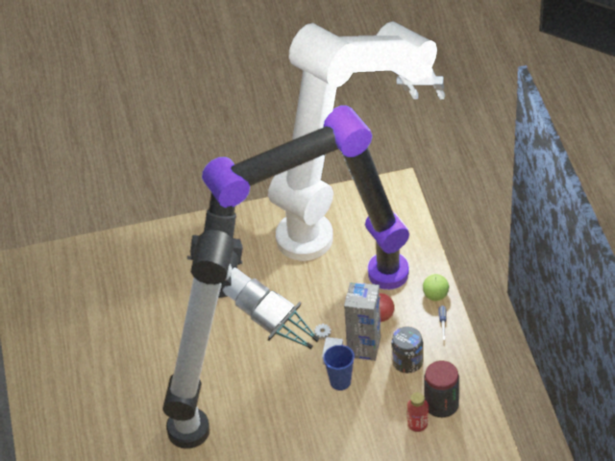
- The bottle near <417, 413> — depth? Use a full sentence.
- The bottle near <417, 413> has a depth from the camera of 12 feet.
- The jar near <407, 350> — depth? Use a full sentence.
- The jar near <407, 350> has a depth from the camera of 13 feet.
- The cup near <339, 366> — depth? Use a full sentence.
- The cup near <339, 366> has a depth from the camera of 13 feet.
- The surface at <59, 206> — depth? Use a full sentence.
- The surface at <59, 206> has a depth from the camera of 17 feet.
